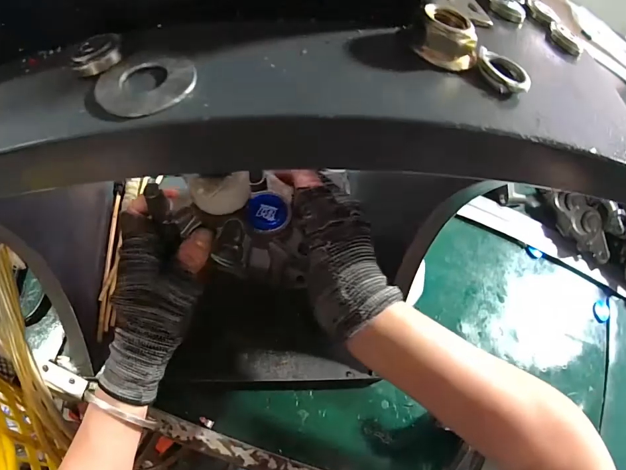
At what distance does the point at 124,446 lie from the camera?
0.232 meters

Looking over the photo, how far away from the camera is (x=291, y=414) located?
1.005 feet

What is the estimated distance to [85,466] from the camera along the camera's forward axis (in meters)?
0.206

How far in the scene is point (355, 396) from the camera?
0.319 meters

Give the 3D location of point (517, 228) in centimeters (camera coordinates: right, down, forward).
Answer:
(23.4, -1.8, 42.0)

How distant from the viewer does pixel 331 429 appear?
0.994 ft

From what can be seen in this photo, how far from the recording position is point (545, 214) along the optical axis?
0.445m

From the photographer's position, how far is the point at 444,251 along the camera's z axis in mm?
395

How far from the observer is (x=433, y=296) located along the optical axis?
0.373 metres

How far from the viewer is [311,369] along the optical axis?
1.016ft
